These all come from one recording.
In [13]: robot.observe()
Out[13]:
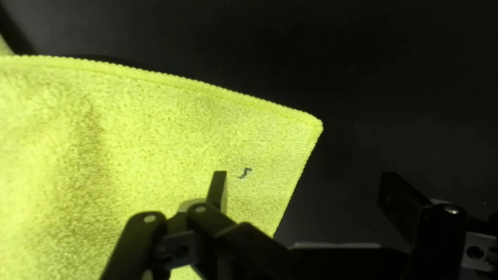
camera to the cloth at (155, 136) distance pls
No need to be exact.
~16 centimetres.
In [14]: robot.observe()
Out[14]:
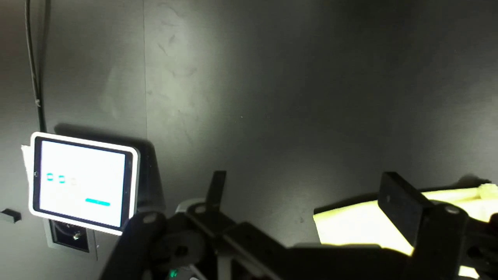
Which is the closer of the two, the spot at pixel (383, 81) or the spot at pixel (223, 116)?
The spot at pixel (383, 81).
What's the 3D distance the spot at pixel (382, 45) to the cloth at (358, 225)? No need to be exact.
~32 centimetres.
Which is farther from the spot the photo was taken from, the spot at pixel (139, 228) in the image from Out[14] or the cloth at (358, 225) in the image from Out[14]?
The cloth at (358, 225) in the image from Out[14].
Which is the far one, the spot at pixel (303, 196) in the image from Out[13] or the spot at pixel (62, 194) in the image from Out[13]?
The spot at pixel (303, 196) in the image from Out[13].
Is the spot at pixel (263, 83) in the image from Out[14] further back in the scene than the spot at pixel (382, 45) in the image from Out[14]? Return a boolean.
True
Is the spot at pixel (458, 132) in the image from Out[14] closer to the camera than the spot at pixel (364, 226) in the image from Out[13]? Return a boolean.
False
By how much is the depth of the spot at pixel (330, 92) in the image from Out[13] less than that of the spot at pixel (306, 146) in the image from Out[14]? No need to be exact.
35 centimetres.
